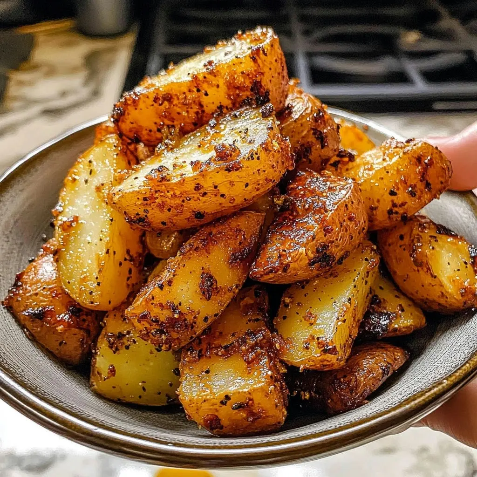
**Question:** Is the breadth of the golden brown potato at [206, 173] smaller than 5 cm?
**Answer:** yes

